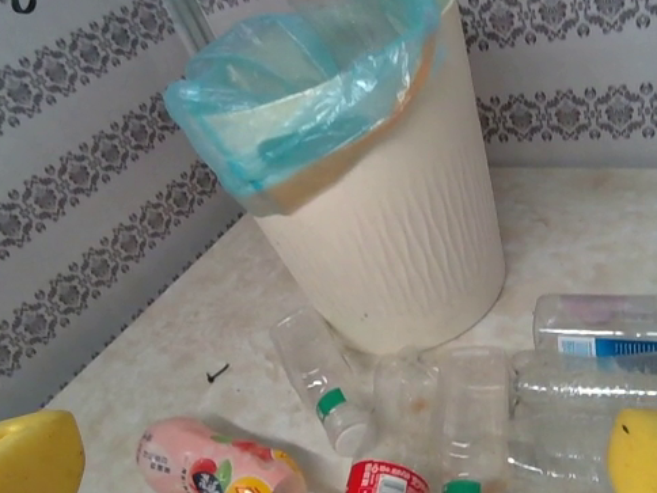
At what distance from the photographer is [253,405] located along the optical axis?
57.7cm

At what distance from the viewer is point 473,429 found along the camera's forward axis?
0.406m

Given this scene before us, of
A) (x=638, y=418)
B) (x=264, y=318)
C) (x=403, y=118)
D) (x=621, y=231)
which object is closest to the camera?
(x=638, y=418)

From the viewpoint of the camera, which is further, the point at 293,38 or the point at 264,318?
the point at 264,318

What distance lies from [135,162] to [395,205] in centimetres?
56.8

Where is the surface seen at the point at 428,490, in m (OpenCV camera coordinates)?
(0.075, 0.182, 0.399)

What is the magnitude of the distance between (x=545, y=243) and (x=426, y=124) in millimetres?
270

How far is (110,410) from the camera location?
26.02 inches

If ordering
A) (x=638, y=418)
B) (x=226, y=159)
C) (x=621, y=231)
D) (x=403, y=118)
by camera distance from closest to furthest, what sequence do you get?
(x=638, y=418), (x=403, y=118), (x=226, y=159), (x=621, y=231)

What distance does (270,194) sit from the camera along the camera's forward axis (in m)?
0.439

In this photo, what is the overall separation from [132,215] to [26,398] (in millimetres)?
305

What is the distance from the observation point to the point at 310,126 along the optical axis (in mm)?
378

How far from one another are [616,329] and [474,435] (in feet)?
0.477

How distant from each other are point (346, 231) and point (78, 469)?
358 millimetres

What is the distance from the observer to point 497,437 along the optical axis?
404 mm

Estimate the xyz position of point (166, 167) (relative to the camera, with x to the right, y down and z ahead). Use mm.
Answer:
(-272, -133, 901)

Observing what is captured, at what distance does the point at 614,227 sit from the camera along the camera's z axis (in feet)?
1.890

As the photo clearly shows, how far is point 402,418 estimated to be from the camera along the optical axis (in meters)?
0.490

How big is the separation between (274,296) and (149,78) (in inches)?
16.83

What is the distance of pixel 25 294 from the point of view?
75.0 cm

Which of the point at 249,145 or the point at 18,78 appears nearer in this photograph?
the point at 249,145

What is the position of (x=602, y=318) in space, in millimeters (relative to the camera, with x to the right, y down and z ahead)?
(226, 59, 435)

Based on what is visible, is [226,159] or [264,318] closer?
[226,159]
